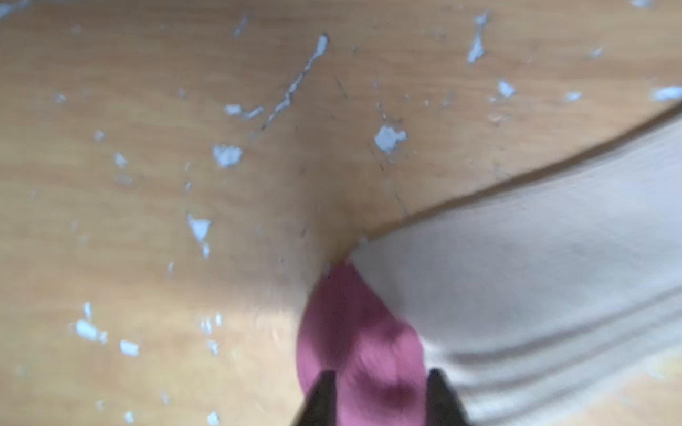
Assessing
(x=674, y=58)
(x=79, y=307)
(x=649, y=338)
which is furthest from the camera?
(x=79, y=307)

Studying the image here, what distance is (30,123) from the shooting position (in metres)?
0.11

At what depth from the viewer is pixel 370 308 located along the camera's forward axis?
0.12 metres

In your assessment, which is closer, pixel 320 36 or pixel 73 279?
pixel 320 36

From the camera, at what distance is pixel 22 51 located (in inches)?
4.21

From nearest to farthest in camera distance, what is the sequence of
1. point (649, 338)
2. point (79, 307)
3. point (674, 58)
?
point (674, 58)
point (649, 338)
point (79, 307)

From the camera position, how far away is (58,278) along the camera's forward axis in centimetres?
13.2

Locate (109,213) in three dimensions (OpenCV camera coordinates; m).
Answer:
(-0.074, 0.000, 0.122)

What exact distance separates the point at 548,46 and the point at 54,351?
193mm

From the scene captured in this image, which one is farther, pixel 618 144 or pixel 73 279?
pixel 73 279

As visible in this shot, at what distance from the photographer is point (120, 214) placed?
12.1 centimetres

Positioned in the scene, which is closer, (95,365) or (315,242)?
(315,242)

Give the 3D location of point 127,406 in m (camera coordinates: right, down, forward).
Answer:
(-0.081, 0.069, 0.149)

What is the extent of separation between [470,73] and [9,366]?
0.19m

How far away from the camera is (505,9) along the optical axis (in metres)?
0.09

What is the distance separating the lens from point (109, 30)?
102 millimetres

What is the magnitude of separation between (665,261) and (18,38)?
0.20 metres

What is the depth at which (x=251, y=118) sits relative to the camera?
0.11 m

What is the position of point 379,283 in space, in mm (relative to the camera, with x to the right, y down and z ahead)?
(14, 22, 120)

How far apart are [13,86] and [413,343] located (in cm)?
14.2

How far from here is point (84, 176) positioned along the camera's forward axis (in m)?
0.12

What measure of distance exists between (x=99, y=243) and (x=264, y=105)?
0.07m

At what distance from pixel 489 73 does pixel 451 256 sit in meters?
0.05
